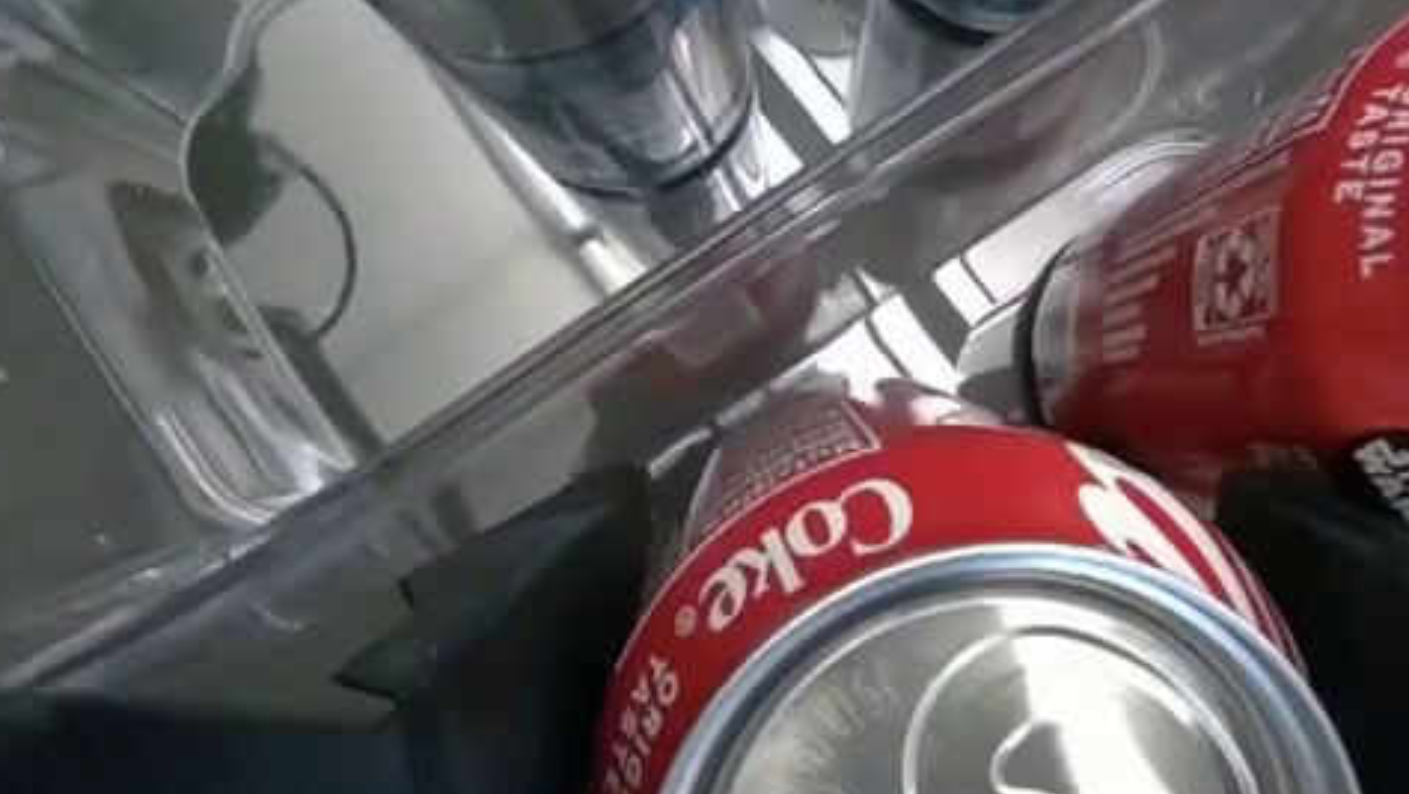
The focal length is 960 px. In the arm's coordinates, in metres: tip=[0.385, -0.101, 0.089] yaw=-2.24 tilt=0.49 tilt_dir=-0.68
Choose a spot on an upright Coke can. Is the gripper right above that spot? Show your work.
Upright Coke can: pixel (976, 673)
Where the gripper would land: (932, 489)
Offset right in the image ≈ -0.001 m
Offset up in the image ≈ -0.011 m
Image right, in the arm's axes = (cos(yaw), sin(yaw)) = (cos(-2.24), sin(-2.24)) = (-0.620, -0.784)
Image up, in the arm's axes = (-sin(yaw), cos(yaw)) = (0.784, -0.620)
Move = offset right · image right + offset up · image up = -0.001 · (-0.620, -0.784) + (-0.011) · (0.784, -0.620) = (-0.008, 0.008) m
New position = tip + move = (0.385, -0.101) + (-0.008, 0.008) = (0.377, -0.093) m
Distance to move = √((-0.008)² + 0.008²) = 0.011 m
Lined up (within 0.02 m)? 0.011 < 0.02, so yes
